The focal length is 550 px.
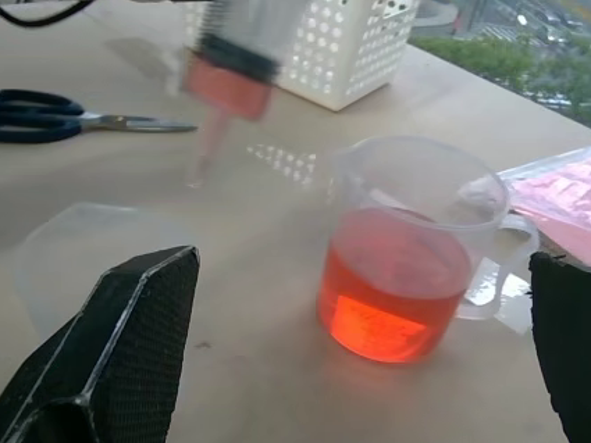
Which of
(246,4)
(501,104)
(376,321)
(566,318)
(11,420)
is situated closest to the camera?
(11,420)

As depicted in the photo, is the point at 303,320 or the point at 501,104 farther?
the point at 501,104

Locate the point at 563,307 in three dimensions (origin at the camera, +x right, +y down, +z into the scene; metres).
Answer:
(0.043, 0.014, 0.087)

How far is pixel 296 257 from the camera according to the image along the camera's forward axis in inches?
14.68

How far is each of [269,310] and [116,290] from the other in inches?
10.26

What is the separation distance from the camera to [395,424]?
0.912 ft

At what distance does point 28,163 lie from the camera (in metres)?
0.409

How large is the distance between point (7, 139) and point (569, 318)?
1.408 feet

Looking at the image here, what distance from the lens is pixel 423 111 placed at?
0.591 m

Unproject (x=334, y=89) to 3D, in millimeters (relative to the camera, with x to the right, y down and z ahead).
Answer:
(37, -129, 543)

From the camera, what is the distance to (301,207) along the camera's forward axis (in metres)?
0.421

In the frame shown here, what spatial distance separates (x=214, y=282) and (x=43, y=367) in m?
0.281

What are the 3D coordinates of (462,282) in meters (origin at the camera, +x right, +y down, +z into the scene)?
(0.090, 0.033, 0.296)

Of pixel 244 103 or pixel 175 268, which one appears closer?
pixel 175 268

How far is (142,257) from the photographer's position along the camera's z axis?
0.090 meters

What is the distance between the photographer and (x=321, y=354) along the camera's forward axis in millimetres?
310

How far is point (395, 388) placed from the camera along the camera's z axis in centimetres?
29.7

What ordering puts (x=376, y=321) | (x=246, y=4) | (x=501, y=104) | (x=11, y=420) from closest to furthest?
(x=11, y=420) < (x=246, y=4) < (x=376, y=321) < (x=501, y=104)

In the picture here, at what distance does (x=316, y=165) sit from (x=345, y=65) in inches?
4.65

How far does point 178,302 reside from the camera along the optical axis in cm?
9.2

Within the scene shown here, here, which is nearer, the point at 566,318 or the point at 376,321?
the point at 566,318

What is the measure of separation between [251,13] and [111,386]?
19.3 cm

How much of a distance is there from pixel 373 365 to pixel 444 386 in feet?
0.134
